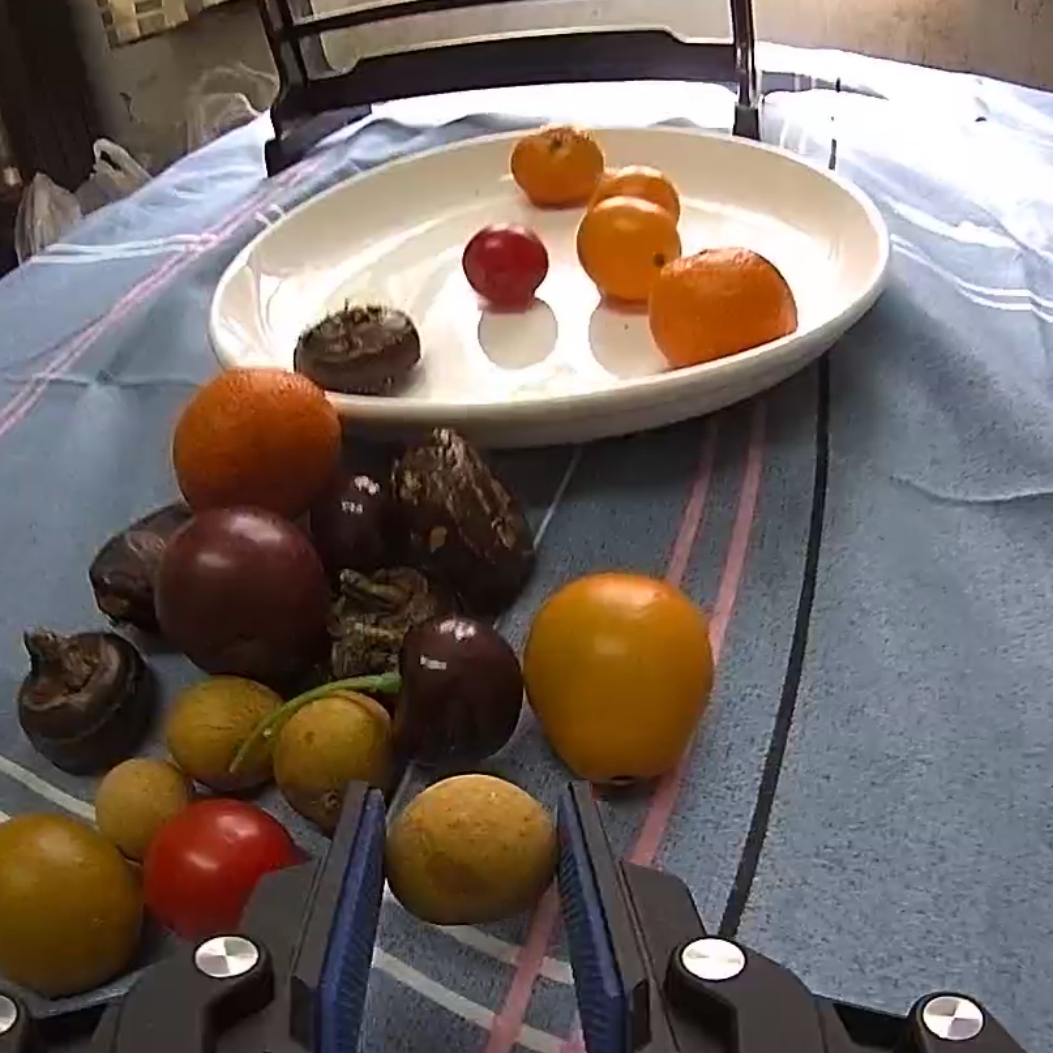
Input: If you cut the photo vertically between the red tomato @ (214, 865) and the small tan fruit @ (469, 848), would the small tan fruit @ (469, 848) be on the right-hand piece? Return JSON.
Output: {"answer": "yes"}
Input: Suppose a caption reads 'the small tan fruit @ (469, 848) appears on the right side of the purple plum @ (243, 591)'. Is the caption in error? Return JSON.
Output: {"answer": "no"}
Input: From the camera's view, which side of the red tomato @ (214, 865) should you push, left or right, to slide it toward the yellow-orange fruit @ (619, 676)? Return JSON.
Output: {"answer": "left"}
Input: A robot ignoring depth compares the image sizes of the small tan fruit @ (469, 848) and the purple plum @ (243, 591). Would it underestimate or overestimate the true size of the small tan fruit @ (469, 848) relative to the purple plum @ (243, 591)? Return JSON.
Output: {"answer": "overestimate"}
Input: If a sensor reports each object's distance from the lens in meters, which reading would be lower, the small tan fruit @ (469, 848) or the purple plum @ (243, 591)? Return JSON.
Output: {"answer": "the small tan fruit"}
